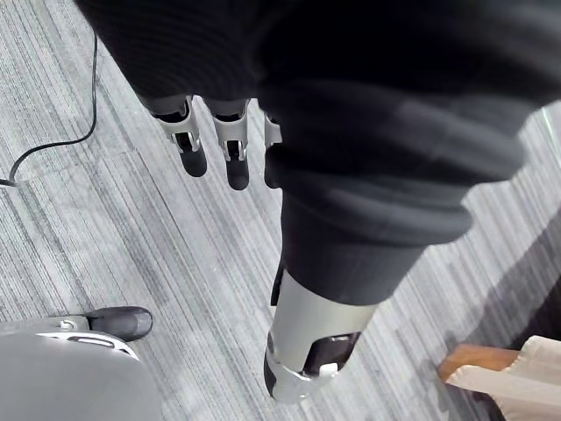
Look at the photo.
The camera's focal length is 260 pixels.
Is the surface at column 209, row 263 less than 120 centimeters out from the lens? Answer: yes
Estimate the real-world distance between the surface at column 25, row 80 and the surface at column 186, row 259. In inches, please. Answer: It comes to 20 inches.
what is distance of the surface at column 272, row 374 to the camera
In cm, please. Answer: 9 centimeters from the camera.
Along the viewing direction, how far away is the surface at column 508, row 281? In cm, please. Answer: Approximately 97 centimeters.
